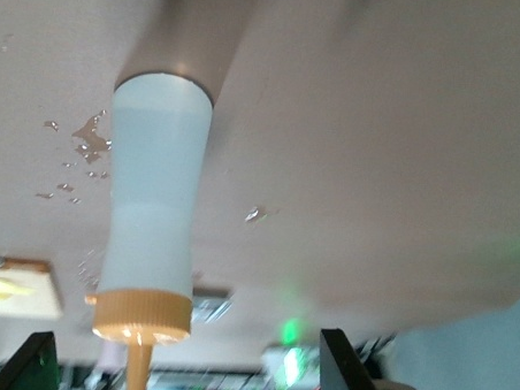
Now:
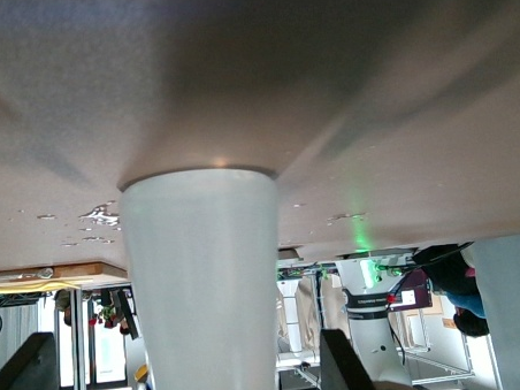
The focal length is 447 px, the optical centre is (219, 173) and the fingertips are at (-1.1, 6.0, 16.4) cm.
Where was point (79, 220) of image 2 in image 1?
[69, 142]
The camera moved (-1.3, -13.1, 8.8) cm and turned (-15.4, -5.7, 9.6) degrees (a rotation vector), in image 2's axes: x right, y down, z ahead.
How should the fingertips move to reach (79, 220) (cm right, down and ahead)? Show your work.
In image 1: (69, 142)
Lens distortion: small
Corrected for the turn = (69, 142) rotated by (15.4, 5.7, -9.6) degrees = (98, 42)
Parallax in y = 42 - 220 = -178 px
Pixels from centre = 42 - 173 = -131 px
Depth = (focal length · move down - pixels from centre · move ahead) / parallax = (447 · (-13.1) - (-131) · 8.8) / (-178) = (-5855.7 - (-1152.8)) / (-178) = -4702.9 / (-178) = 26.4 cm
Right of the camera = (x - centre x) · depth / focal length = (79 - 219) · 26.4 / 447 = -8.3 cm
Down from the camera = (y - centre y) · depth / focal length = (220 - 173) · 26.4 / 447 = 2.8 cm
Offset = (right, down, depth) - fingertips = (-8.3, 2.8, 26.4) - (-1.1, 6.0, 16.4) = (-7.2, -3.2, 10.0) cm
Between the fingers? no
